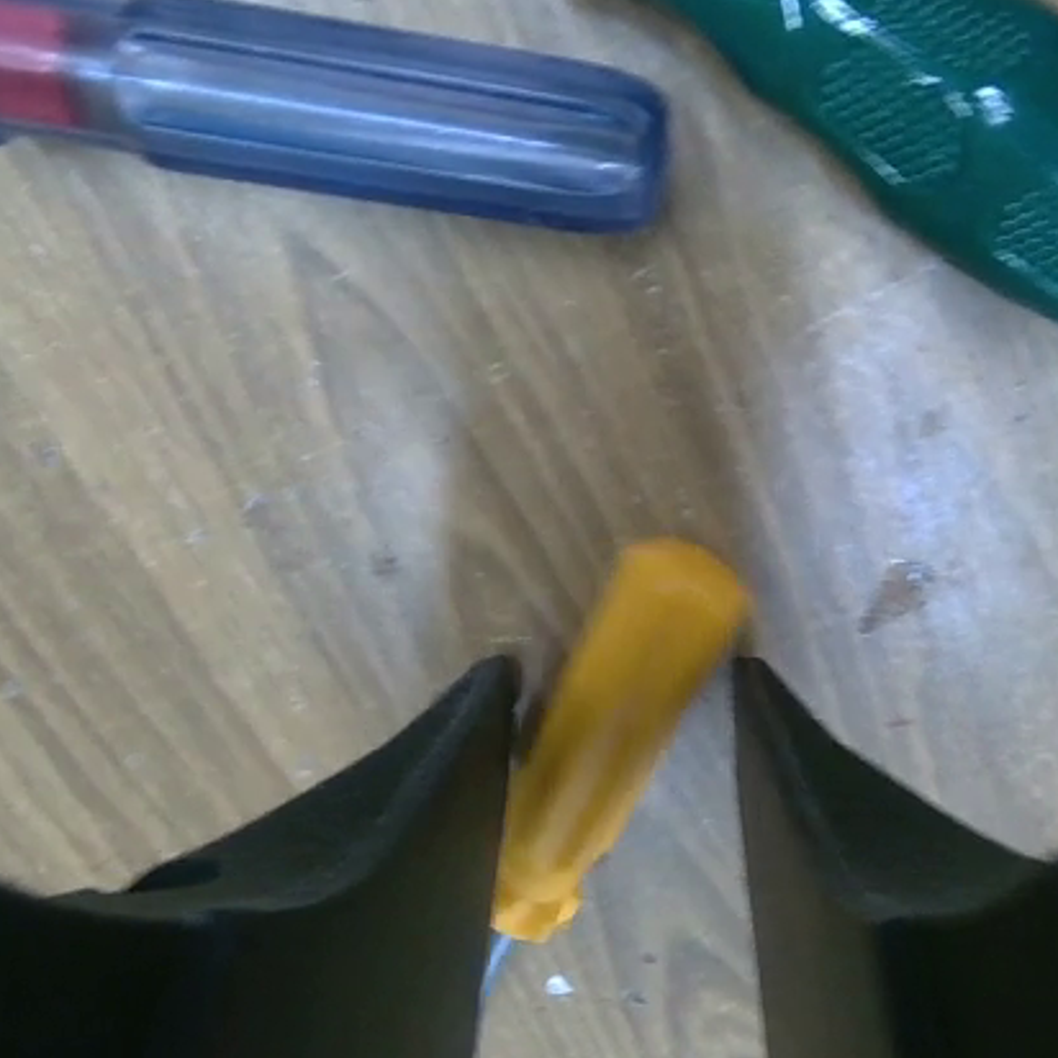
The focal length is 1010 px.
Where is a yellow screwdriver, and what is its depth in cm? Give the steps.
Location: (650, 622)
Edges: (537, 742), (637, 793)
Span in pixels = √((637 − 537)² + (793 − 742)²) = 112 px
Physical span ≈ 1.6 cm
Depth = focal length × physical span ÷ span in pixels = 1010 × 1.6 ÷ 112 = 14.4 cm
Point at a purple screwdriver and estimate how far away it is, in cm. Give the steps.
Location: (347, 121)
Edges: (232, 178), (264, 9)
Span in pixels = √((264 − 232)² + (178 − 9)²) = 172 px
Physical span ≈ 1.8 cm
Depth = focal length × physical span ÷ span in pixels = 1010 × 1.8 ÷ 172 = 10.6 cm
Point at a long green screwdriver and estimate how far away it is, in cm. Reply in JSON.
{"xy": [989, 147], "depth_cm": 10.4}
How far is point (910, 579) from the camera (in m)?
0.147
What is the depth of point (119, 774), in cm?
15.9
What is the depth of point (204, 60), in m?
0.108
